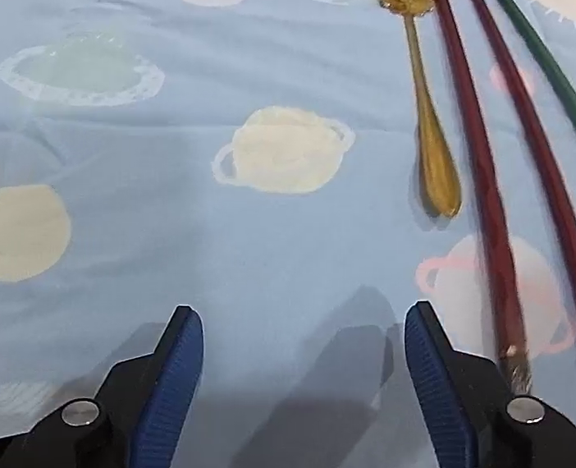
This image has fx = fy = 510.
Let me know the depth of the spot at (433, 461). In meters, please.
I'd say 0.120 m.
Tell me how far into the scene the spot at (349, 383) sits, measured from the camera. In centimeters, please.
Roughly 12.9 cm.
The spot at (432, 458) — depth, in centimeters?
Looks like 12.0 cm.
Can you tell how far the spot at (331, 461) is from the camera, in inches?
4.7 in.
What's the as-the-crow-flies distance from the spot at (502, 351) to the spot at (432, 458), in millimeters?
Close to 36 mm.
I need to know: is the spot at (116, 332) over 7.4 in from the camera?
No.
